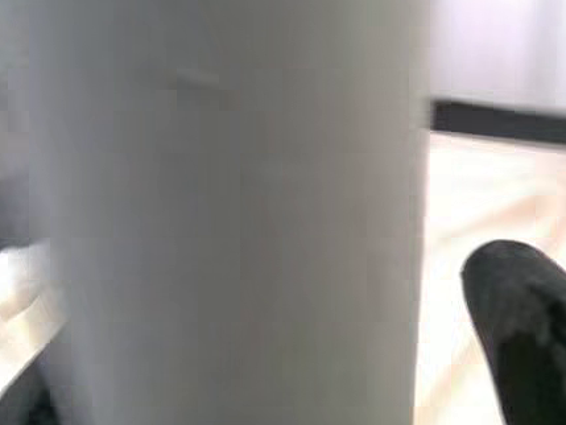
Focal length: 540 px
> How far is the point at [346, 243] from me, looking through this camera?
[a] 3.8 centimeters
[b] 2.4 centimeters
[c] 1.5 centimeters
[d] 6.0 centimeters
[d] 6.0 centimeters
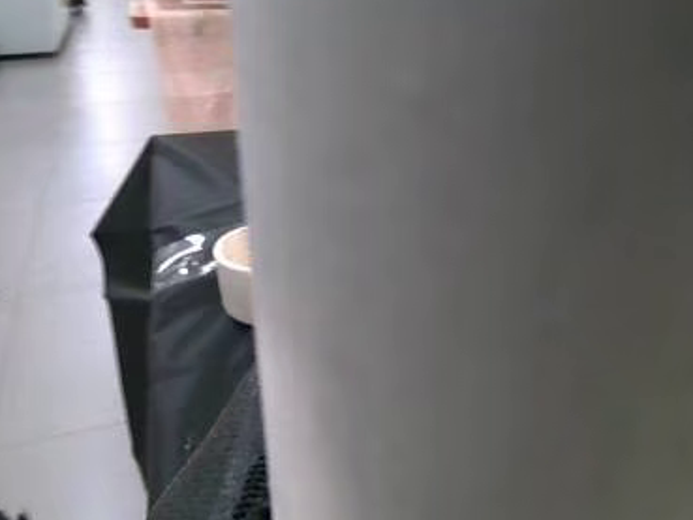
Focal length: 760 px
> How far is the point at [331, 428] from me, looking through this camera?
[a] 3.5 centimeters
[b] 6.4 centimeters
[b] 6.4 centimeters
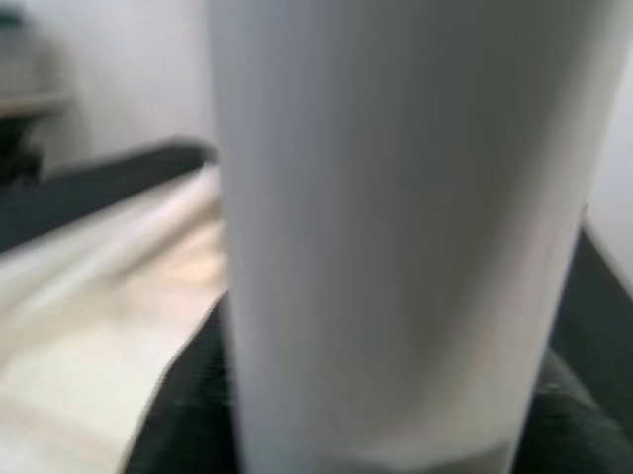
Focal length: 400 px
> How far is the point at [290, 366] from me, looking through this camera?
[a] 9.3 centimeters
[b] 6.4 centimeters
[b] 6.4 centimeters
